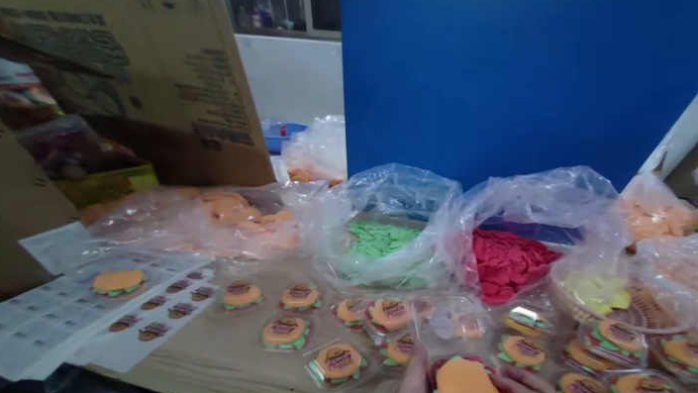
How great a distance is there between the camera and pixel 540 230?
2.043ft

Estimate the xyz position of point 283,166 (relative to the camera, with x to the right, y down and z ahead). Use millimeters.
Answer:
(-188, -110, 1033)

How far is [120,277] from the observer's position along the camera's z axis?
51.9 centimetres

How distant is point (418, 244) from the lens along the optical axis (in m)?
0.495

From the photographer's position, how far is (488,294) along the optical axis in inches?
19.55

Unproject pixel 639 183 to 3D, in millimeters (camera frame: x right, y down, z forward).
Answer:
(757, -53, 726)

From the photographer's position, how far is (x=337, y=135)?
85.2 centimetres

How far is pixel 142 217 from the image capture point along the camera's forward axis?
627 mm

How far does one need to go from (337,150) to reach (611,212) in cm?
63.7

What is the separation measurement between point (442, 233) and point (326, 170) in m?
0.483

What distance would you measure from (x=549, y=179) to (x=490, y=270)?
0.758ft

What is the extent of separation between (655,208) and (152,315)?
42.20 inches

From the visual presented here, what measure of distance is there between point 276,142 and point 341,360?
857mm

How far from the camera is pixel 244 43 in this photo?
2.501 metres

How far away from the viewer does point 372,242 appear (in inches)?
26.36

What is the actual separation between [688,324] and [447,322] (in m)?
0.398

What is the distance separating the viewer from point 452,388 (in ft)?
0.710

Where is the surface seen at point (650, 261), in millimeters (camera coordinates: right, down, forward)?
(540, 147, 458)
